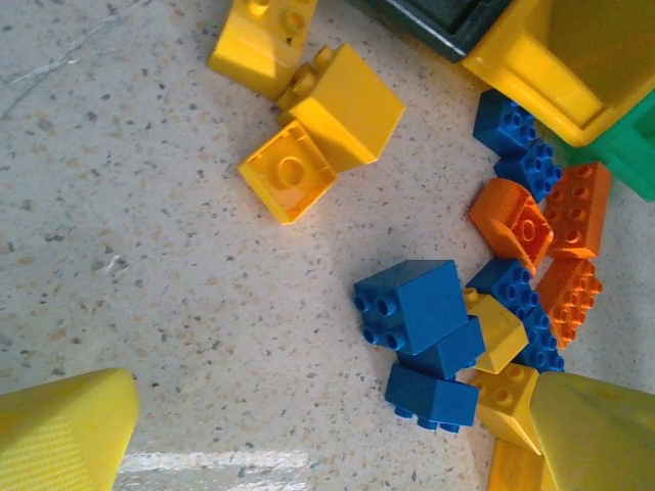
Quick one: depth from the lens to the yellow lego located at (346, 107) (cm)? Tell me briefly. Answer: Depth: 15.8 centimeters.
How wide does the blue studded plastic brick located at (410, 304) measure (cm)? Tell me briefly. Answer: Maybe 4.8 centimeters.
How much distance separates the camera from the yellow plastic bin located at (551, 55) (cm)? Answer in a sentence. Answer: That's 21.1 centimeters.
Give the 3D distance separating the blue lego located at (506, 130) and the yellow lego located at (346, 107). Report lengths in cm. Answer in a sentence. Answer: I get 12.5 centimeters.
